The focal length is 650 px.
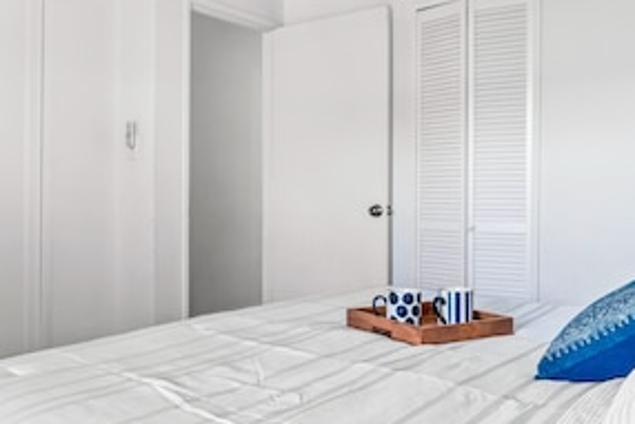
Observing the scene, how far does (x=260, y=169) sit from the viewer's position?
4498 millimetres

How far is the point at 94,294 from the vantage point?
3.19m

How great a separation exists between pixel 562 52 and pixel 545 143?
0.43 m

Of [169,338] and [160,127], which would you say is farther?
[160,127]

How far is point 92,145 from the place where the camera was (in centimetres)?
315

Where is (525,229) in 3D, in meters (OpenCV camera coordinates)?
(0.97, 0.08, 3.26)

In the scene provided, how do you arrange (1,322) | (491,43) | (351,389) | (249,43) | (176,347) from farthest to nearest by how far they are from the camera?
(249,43), (491,43), (1,322), (176,347), (351,389)

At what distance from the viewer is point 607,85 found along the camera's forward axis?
309cm

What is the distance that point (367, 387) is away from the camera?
118cm

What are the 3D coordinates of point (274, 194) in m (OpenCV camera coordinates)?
(-0.29, -0.11, 4.01)

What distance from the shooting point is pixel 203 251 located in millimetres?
4462

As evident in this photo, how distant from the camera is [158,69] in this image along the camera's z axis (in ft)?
10.5

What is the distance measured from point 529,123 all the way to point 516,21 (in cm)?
51

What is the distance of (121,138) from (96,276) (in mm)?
726

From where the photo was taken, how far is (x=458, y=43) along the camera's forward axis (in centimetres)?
343

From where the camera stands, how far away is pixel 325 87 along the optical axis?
377 centimetres

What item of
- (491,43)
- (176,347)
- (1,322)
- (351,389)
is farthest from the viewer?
(491,43)

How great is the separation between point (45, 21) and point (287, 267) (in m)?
1.95

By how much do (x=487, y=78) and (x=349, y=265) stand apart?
4.00 feet

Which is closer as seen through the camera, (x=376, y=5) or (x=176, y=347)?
(x=176, y=347)

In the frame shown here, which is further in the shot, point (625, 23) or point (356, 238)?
point (356, 238)

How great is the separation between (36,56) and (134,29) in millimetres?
546

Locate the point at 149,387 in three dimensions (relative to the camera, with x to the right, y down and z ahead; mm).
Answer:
(-298, 307, 1110)
